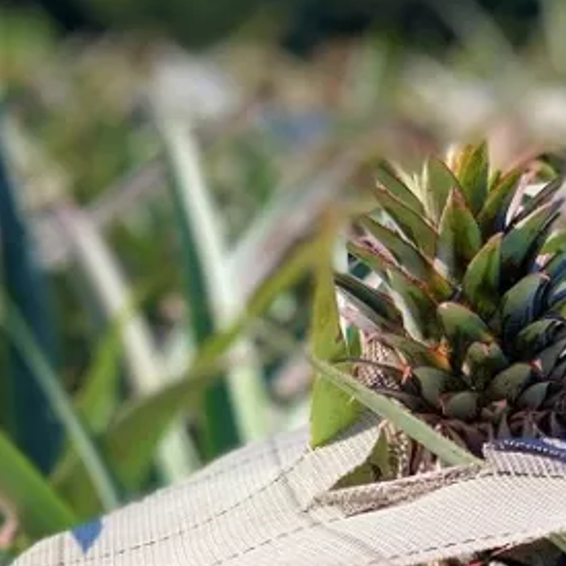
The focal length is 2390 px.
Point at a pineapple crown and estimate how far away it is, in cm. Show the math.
Pixel: (474, 301)
Opposite edges: (416, 173), (536, 435)
Size in pixels = √((536 − 416)² + (435 − 173)²) = 288 px
Real size ≈ 10.1 cm
Depth = focal length × real size / size in pixels = 2390 × 10.1 / 288 = 83.8 cm
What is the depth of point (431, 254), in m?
0.842
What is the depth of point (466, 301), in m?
0.832
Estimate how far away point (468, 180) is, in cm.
84.0
